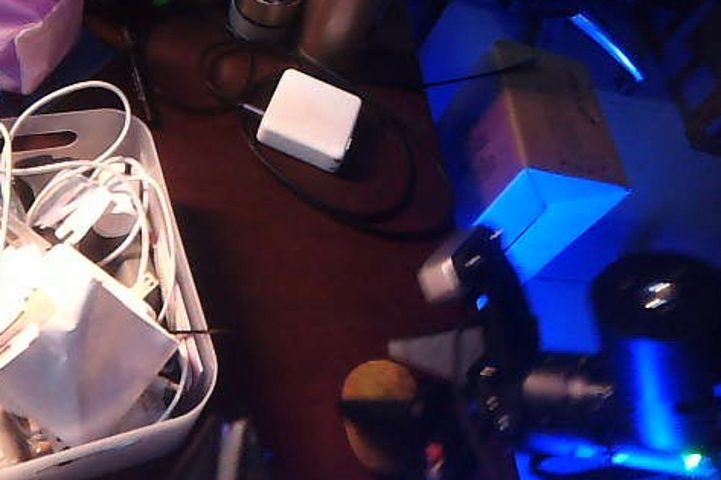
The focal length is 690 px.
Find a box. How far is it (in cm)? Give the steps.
Position in the image: (531, 151)
Edge pixels: (467, 82), (589, 224)
Span in pixels = sqrt((589 - 467)^2 + (224 - 82)^2) = 187 px
Physical span: about 19.7 cm
Distance from the camera = focal length * physical span / span in pixels = 690 * 19.7 / 187 = 72.7 cm
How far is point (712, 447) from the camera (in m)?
0.33
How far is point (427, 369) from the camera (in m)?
0.47
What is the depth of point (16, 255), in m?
0.41
